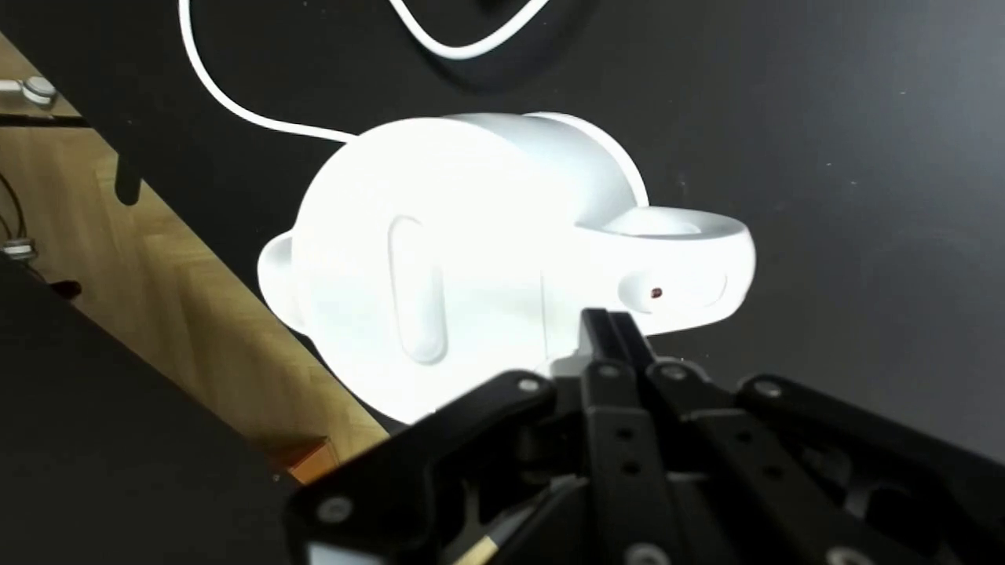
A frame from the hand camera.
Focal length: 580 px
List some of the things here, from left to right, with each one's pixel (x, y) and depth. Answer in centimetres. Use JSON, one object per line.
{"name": "white plug", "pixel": [38, 90], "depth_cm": 143.2}
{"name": "white electric kettle", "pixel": [426, 260], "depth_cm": 21.3}

